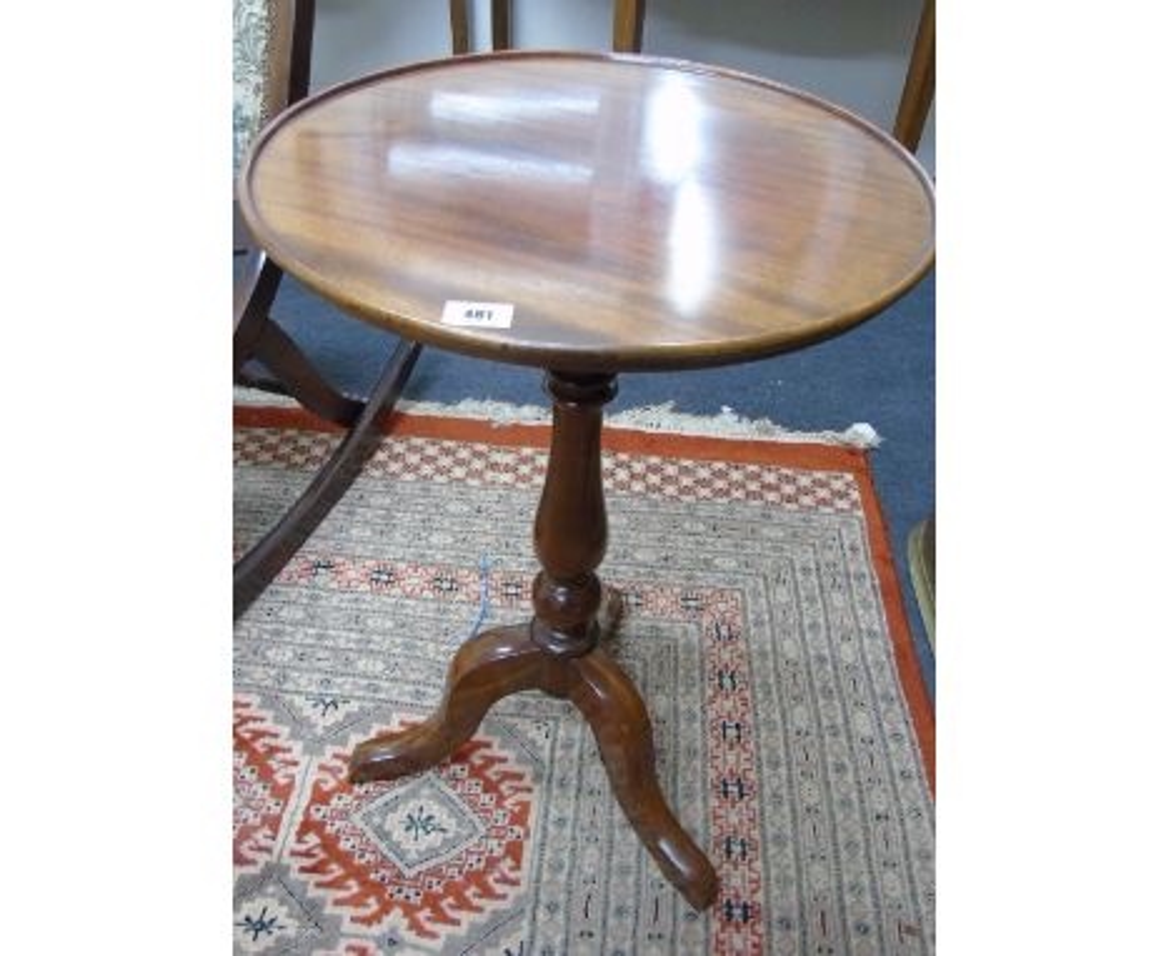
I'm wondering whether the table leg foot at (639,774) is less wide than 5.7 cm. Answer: yes
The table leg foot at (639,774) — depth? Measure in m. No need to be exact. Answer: I'd estimate 1.44 m.
